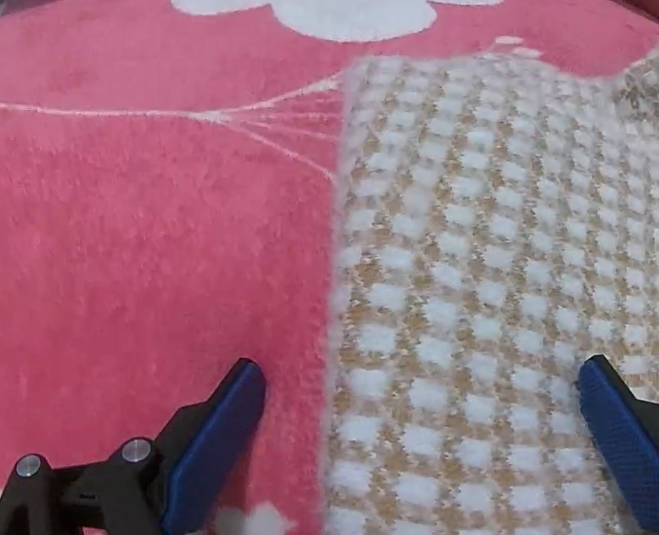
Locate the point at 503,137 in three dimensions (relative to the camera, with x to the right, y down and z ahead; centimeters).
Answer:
(5.9, -4.6, 13.5)

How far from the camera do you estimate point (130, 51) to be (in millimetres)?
212

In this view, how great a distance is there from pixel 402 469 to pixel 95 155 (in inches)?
6.50

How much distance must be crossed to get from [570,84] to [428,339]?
160 millimetres

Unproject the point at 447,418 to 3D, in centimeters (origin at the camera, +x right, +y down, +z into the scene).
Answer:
(2.5, 3.5, 9.1)

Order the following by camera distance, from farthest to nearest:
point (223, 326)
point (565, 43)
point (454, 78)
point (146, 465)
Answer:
point (565, 43) > point (454, 78) > point (223, 326) > point (146, 465)

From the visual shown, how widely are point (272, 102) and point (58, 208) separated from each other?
10.3cm

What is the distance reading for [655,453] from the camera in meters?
0.059

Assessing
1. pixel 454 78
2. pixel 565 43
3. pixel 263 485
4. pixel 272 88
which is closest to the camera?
pixel 263 485

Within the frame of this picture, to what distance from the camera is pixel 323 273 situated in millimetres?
131

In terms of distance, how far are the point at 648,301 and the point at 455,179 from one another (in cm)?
7.5

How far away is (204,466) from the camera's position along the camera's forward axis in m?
0.082

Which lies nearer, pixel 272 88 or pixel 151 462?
pixel 151 462

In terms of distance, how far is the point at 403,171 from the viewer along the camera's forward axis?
4.90 inches

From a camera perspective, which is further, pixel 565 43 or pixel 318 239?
pixel 565 43

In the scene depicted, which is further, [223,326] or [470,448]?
[223,326]

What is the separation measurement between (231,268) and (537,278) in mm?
91

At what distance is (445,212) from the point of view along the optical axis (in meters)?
0.120

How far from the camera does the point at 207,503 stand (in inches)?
3.11

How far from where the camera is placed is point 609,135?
0.148 metres

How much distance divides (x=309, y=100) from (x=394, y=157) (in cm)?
7.4

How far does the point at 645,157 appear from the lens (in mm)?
144

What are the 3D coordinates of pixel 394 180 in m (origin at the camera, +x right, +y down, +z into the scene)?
(0.018, -0.025, 0.122)
